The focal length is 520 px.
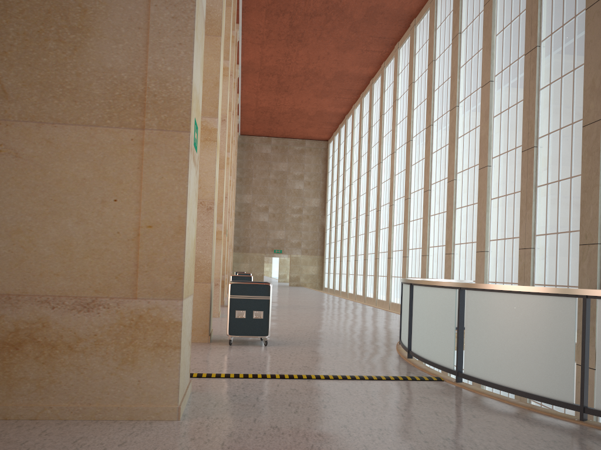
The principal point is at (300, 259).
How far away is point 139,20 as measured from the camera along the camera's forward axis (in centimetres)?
637

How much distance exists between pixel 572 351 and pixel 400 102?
2924 centimetres

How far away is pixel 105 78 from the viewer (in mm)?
6304

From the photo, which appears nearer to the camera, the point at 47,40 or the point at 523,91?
the point at 47,40

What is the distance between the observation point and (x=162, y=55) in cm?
636

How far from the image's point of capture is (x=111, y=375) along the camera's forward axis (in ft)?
20.4

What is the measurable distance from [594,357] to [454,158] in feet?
41.4

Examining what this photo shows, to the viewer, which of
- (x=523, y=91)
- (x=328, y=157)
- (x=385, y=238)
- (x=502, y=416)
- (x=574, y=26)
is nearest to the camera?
(x=502, y=416)

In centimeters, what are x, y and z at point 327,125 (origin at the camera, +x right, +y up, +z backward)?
(289, 1413, -5495)

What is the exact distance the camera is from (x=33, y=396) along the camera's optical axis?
6113 millimetres

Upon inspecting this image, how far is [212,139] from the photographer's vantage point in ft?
42.5

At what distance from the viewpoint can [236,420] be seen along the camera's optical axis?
20.8ft

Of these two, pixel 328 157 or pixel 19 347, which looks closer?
pixel 19 347

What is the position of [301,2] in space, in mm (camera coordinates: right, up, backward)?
(85, 14806, -29946)

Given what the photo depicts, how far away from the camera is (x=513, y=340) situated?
7889 millimetres

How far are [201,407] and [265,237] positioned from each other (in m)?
53.8

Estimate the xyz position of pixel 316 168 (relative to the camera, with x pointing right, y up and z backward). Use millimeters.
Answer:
(1835, 10698, -61265)

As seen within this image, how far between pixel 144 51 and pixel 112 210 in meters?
2.00

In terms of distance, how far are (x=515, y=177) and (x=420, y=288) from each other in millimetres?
10690

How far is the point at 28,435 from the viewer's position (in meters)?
5.53

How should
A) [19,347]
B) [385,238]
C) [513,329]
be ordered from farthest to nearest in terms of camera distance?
1. [385,238]
2. [513,329]
3. [19,347]

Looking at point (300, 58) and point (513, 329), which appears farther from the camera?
point (300, 58)

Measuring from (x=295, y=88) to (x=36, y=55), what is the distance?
131 feet
